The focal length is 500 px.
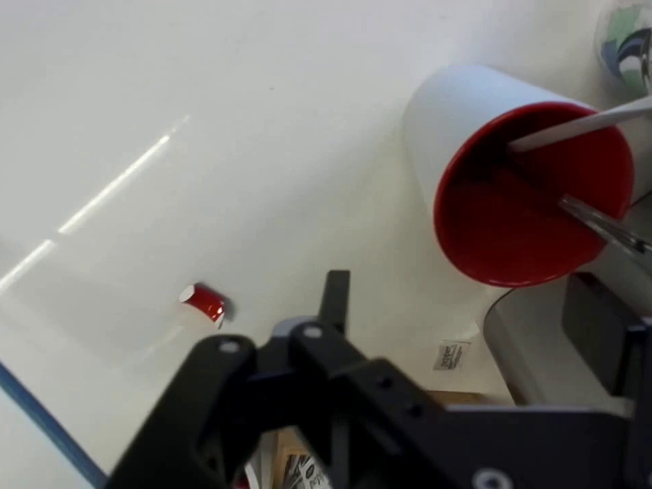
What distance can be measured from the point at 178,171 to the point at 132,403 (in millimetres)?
213

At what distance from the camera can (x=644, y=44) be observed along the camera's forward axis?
232 millimetres

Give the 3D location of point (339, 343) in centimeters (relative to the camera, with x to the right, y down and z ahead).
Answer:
(0.3, 2.3, 11.6)

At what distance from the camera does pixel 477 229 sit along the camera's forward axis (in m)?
0.259

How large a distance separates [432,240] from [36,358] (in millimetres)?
304

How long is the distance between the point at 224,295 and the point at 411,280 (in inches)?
5.41

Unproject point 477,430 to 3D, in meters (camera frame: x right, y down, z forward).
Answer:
(0.026, 0.032, 0.083)

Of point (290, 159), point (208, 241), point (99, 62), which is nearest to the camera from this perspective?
point (99, 62)

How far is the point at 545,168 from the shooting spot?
0.852 ft

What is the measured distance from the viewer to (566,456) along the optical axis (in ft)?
0.267

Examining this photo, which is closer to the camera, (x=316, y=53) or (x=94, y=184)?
(x=316, y=53)

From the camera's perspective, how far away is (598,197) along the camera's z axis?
22.5 centimetres

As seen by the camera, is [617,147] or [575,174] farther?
[575,174]

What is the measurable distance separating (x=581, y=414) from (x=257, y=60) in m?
0.248

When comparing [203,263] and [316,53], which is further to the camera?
[203,263]

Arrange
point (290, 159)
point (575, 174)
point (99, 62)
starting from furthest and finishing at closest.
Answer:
1. point (290, 159)
2. point (99, 62)
3. point (575, 174)

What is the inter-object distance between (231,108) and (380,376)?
23.4 centimetres

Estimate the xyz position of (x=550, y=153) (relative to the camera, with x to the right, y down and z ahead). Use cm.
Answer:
(11.6, -4.7, 24.9)

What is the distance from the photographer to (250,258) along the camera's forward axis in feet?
1.150

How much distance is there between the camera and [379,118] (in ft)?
0.992

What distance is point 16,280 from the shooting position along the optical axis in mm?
348

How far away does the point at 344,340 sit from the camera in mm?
119
